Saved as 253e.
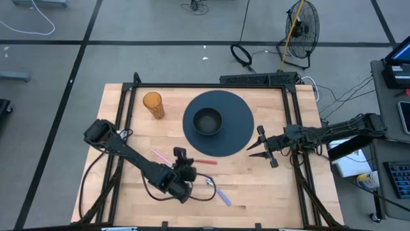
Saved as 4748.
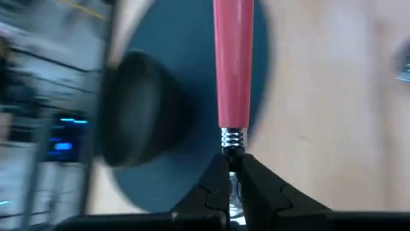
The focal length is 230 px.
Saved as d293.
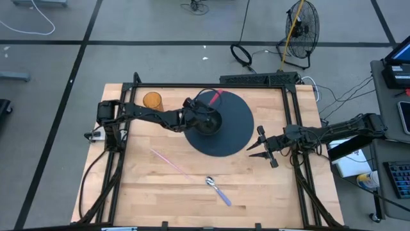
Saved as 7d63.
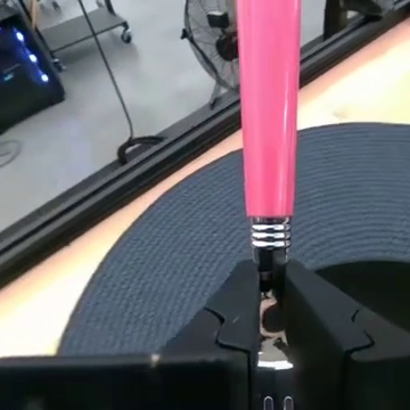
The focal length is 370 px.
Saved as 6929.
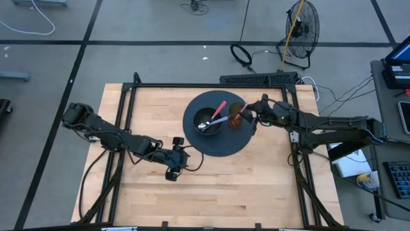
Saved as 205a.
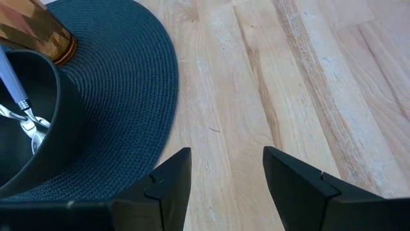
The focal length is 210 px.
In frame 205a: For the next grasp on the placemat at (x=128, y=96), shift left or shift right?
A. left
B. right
A
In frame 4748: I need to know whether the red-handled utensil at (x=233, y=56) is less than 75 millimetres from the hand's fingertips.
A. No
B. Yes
B
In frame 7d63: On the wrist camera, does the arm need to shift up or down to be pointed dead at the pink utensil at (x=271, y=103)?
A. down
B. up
B
